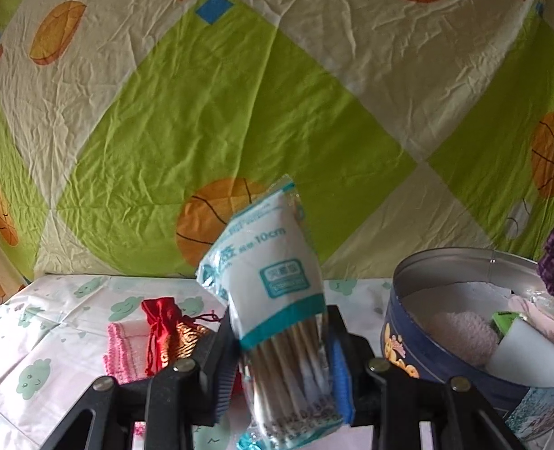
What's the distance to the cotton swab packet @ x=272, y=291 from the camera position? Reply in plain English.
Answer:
The camera is 0.101 m from the cotton swab packet @ x=272, y=291.
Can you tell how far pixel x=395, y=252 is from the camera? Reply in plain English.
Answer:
I'd estimate 0.378 m.
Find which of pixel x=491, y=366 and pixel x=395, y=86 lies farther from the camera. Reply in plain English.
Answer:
That would be pixel x=395, y=86.
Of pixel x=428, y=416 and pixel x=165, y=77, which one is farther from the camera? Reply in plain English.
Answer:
pixel x=165, y=77
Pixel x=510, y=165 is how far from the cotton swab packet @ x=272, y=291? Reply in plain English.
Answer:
Looks like 0.445 m.
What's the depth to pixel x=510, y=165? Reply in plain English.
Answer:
I'd say 0.313 m.
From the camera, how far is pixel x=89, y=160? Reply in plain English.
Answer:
0.325 m.
